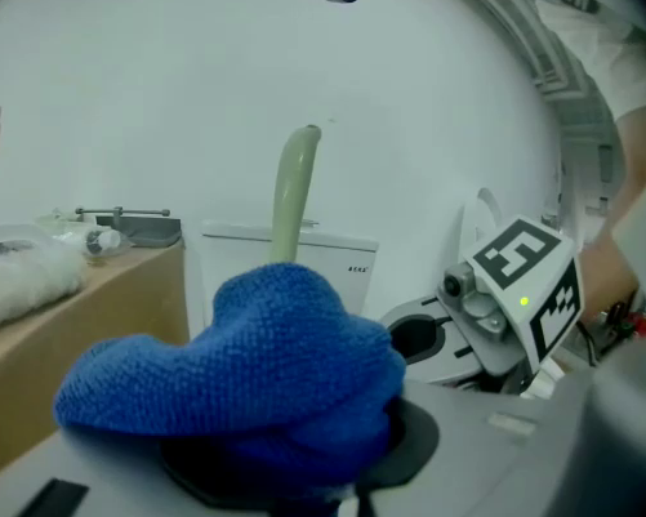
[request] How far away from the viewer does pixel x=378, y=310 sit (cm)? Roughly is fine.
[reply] Close to 76 cm.
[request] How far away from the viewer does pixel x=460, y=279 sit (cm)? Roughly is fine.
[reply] Close to 14 cm.
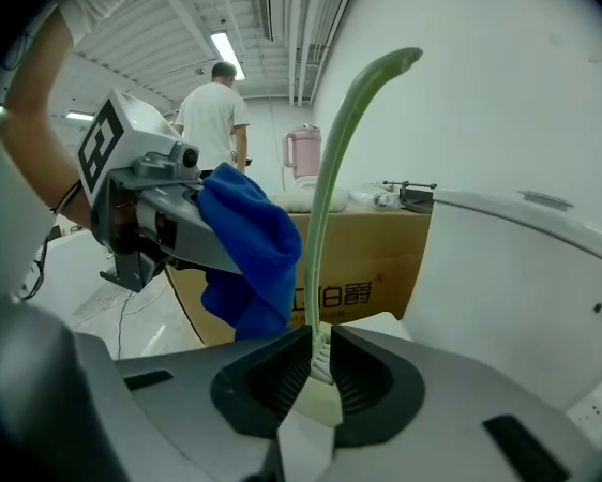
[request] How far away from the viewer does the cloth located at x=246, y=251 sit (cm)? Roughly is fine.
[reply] Close to 10 cm.
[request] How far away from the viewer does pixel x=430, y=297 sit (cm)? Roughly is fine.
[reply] Close to 26 cm.
